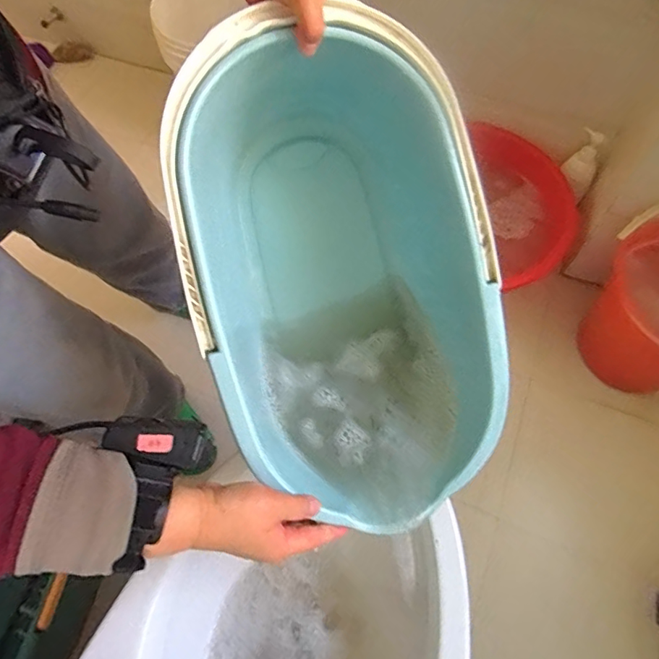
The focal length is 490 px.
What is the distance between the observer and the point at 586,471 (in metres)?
0.999

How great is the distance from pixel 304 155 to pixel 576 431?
2.725 feet

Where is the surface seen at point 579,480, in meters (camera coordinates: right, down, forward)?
(0.500, 0.298, 0.997)

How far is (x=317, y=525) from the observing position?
429mm

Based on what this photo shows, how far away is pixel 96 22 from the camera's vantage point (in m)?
1.375

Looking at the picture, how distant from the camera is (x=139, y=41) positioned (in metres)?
1.398

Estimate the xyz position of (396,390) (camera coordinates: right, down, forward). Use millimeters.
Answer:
(70, 62, 515)

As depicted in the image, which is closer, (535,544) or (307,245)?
(307,245)

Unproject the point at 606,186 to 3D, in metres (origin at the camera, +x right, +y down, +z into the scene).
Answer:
(0.621, -0.322, 1.073)

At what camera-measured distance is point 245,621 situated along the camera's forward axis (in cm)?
65.7

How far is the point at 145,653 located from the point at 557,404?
874 millimetres

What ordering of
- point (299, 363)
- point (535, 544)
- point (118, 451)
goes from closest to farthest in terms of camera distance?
point (118, 451) < point (299, 363) < point (535, 544)

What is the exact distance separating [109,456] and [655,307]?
930 millimetres

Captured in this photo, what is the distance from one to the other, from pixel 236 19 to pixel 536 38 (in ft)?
2.858

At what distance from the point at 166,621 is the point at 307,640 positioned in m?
0.186

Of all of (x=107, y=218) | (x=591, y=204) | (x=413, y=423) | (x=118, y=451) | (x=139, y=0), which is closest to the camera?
(x=118, y=451)

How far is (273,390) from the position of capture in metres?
0.528

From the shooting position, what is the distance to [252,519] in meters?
0.375

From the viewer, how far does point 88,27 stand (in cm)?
139.4

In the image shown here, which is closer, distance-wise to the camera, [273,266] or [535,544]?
[273,266]

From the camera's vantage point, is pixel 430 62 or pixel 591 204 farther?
pixel 591 204

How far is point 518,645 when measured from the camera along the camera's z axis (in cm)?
94.9

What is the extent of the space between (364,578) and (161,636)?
24.8 cm
